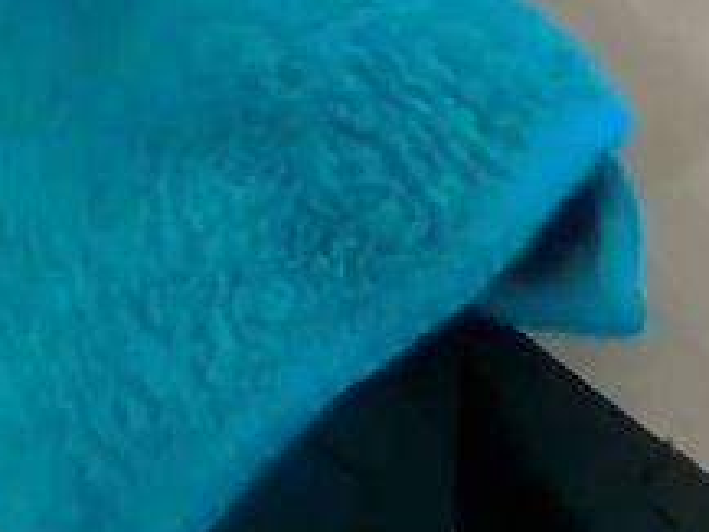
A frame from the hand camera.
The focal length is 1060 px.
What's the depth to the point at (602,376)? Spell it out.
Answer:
Five inches
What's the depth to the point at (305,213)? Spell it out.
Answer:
Four inches
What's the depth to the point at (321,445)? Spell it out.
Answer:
Three inches
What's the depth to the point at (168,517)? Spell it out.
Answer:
Four inches
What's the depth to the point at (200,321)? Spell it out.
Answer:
Four inches
